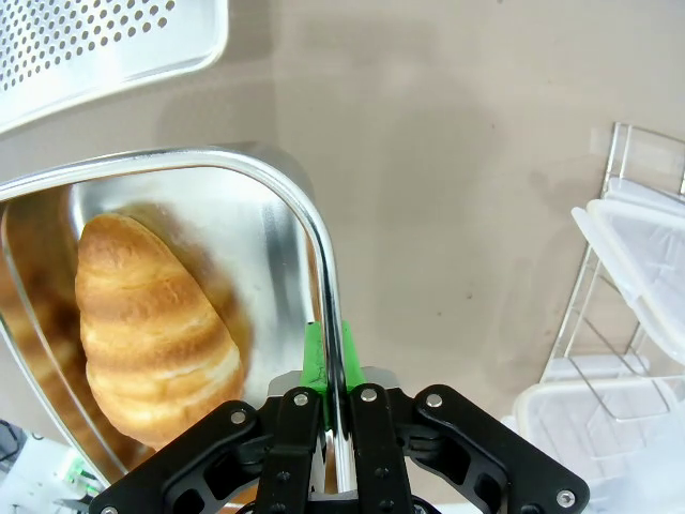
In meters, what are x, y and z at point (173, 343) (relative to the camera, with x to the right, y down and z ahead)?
(-0.082, 0.039, 0.174)

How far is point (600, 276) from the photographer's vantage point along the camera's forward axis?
267 mm

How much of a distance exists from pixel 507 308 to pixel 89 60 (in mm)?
374

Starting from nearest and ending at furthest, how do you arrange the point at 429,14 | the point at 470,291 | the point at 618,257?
the point at 618,257 → the point at 429,14 → the point at 470,291

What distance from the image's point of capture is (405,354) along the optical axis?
1.007 feet

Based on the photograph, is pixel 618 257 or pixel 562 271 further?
pixel 562 271

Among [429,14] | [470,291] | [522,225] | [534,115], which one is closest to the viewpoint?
[429,14]

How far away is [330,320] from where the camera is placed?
122 millimetres

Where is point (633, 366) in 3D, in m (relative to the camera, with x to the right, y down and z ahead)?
(0.279, 0.100, 0.292)

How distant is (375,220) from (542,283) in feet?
0.461

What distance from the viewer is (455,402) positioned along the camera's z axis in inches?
3.94

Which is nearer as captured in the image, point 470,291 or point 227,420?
point 227,420

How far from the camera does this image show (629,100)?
0.690ft

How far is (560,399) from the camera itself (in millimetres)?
266

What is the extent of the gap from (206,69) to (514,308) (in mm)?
284

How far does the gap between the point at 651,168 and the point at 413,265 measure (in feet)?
0.686

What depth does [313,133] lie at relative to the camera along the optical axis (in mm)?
239

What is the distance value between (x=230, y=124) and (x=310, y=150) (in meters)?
0.057

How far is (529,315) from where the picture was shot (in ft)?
0.942

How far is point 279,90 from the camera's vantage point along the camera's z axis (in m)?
0.228

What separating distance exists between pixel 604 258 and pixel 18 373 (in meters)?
0.598

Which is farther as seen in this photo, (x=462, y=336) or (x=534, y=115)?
(x=462, y=336)

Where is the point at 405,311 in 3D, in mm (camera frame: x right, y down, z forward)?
(47, 36, 290)
